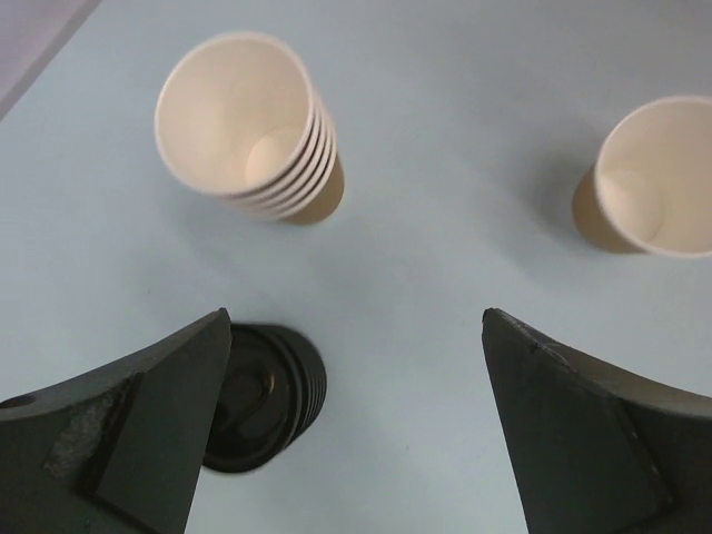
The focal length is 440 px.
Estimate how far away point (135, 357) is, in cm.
10.2
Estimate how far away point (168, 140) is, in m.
0.231
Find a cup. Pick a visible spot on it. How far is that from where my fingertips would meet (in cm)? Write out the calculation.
Where the fingertips would meet: at (354, 322), depth ≈ 14.9 cm
Cup: at (643, 199), depth ≈ 31.1 cm
Ahead = object depth - fingertip depth = 31.1 - 14.9 = 16.2 cm
Right of the fingertips ≈ 20.7 cm
Down from the fingertips ≈ -6.9 cm
Total distance = √(ahead² + right² + down²) = √(16.2² + 20.7² + (-6.9)²) = 27.2 cm
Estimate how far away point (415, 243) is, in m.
0.338
